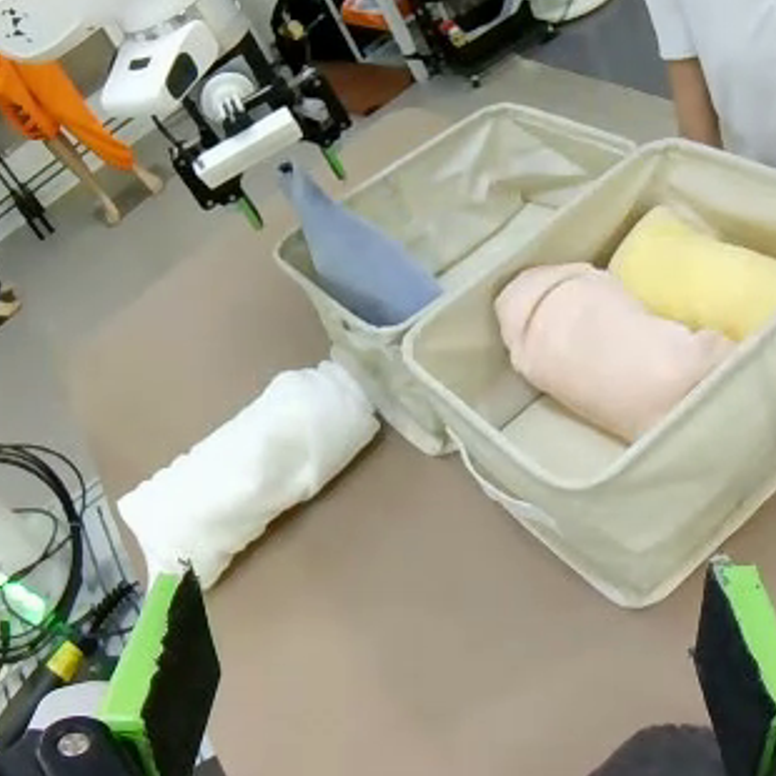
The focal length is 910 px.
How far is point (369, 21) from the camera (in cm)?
355.7
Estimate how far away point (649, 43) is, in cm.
296.7
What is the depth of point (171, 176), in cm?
393.2
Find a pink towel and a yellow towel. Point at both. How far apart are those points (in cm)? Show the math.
Pink towel: at (582, 339), depth ≈ 64.5 cm
Yellow towel: at (699, 281), depth ≈ 63.8 cm
Difference across the image ≈ 9.5 cm
Depth difference = 64.5 − 63.8 = 0.7 cm
Total distance = √(difference across the image² + depth difference²) = √(9.5² + 0.7²) = 9.5 cm
